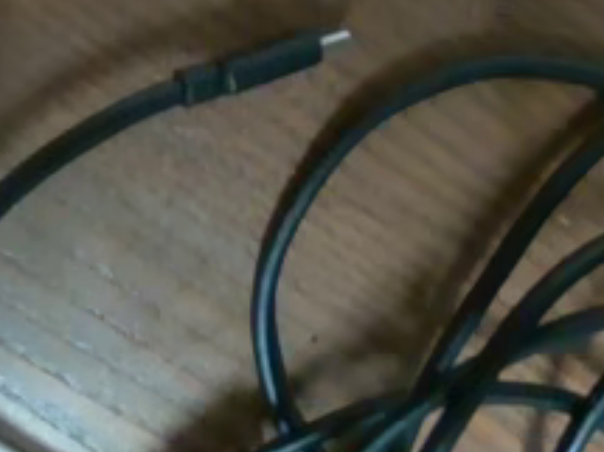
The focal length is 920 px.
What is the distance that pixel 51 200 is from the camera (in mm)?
162

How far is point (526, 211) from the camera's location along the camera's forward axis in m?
0.18

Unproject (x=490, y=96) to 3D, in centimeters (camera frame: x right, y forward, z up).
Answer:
(3.4, 17.9, 2.3)

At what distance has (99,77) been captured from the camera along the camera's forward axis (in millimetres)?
160

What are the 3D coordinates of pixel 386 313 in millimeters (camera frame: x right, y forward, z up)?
(16, 182, -17)

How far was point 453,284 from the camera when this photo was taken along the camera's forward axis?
7.24 inches

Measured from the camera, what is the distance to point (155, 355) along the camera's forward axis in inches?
6.76

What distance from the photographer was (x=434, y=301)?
184 mm

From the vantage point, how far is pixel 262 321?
172mm

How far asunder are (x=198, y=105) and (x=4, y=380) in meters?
0.06

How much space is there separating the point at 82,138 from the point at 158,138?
0.01 metres

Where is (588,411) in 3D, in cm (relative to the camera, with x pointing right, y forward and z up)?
(5.5, 18.4, -3.6)

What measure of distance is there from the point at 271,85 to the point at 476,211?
47mm

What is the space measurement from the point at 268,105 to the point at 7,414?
0.249ft

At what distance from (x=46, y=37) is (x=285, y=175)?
1.94 inches

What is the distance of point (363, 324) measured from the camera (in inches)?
7.12

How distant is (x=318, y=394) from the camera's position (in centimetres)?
18.1
